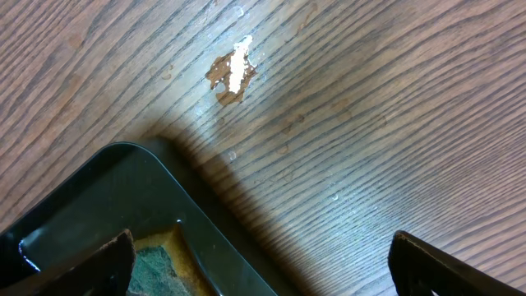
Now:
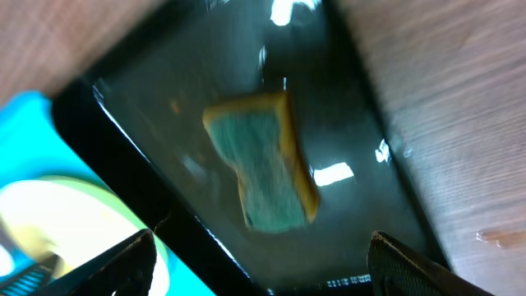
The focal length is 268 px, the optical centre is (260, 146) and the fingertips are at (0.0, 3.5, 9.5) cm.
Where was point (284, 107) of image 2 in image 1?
[173, 243]
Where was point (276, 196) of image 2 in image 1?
out of view
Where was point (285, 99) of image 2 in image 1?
[175, 235]
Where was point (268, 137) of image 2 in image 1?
[162, 272]
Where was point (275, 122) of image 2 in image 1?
[166, 257]
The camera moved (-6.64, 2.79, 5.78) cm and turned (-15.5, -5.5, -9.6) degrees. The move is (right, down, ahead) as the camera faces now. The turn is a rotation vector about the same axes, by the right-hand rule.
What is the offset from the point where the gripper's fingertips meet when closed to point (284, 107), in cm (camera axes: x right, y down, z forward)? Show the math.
In image 1: (173, 243)
Lens distortion: small
Corrected for the turn = (173, 243) rotated by (15.5, 5.5, 9.6) degrees = (196, 153)
Shift in x = 196 - 284 = -88 px
Pixels from centre = 196 - 260 = -64 px
Depth = (focal length × move right - pixels from centre × move ahead) / shift = (268 × (-6.64) - (-64) × 5.78) / (-88) = (-1779.52 - (-369.92)) / (-88) = -1409.6 / (-88) = 16.0 cm
Right of the camera = (x - centre x) × depth / focal length = (284 - 260) × 16.0 / 268 = 1.4 cm
Down from the camera = (y - centre y) × depth / focal length = (107 - 146) × 16.0 / 268 = -2.3 cm
From the fingertips = (right, down, depth) - fingertips = (1.4, -2.3, 16.0) - (0.0, 3.5, 9.5) = (1.4, -5.8, 6.5) cm
Would the fingertips close on that exact spot? no
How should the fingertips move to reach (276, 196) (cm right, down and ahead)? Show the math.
In image 1: out of view, so can't triangulate
Estimated depth ≈ 18.1 cm
Right of the camera = (x - centre x) × depth / focal length = (276 - 260) × 18.1 / 268 = 1.1 cm
Down from the camera = (y - centre y) × depth / focal length = (196 - 146) × 18.1 / 268 = 3.4 cm
From the fingertips = (right, down, depth) - fingertips = (1.1, 3.4, 18.1) - (0.0, 3.5, 9.5) = (1.1, -0.1, 8.6) cm
Would the fingertips close on that exact spot? no
